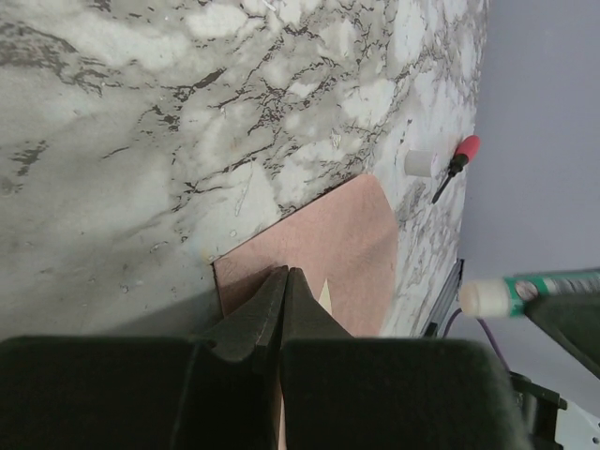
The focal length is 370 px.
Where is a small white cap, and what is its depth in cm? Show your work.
Position in the image: (482, 299)
Edge pixels: (484, 280), (484, 316)
Size in the image = 316 - 280 = 36 px
True size ≈ 1.6 cm
Distance from the camera = focal length × true size / size in the image = 370 × 1.6 / 36 = 16.4 cm
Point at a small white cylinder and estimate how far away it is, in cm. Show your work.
Position in the image: (419, 163)
Edge pixels: (404, 162), (438, 165)
Size in the image = √((438 - 404)² + (165 - 162)²) = 34 px
True size ≈ 2.6 cm
Distance from the camera = focal length × true size / size in the image = 370 × 2.6 / 34 = 28.3 cm
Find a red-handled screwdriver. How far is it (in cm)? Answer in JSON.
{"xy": [467, 149], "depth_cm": 46.8}
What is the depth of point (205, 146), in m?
0.108
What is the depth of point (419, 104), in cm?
29.3
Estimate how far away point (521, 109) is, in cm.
56.9
